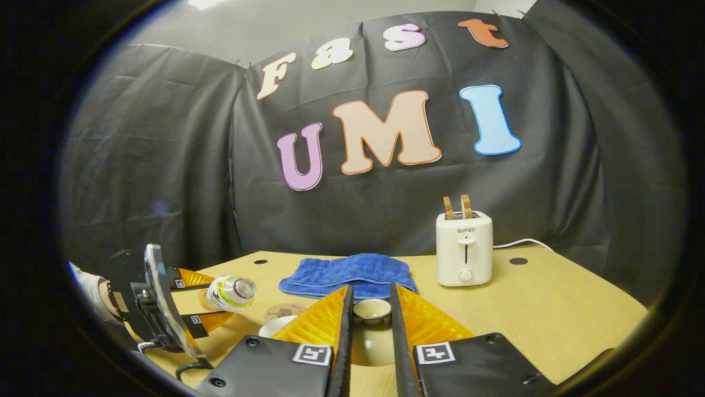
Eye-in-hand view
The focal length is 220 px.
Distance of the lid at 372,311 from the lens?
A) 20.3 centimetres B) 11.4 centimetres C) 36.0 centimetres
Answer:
B
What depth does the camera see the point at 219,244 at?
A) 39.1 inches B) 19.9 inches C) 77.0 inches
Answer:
A
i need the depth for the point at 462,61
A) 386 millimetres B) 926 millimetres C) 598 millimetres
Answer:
C
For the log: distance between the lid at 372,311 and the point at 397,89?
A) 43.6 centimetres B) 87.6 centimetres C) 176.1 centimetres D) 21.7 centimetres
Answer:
B
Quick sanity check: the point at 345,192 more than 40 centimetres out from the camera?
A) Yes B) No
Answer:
A
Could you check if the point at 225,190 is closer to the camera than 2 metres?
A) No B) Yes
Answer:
B
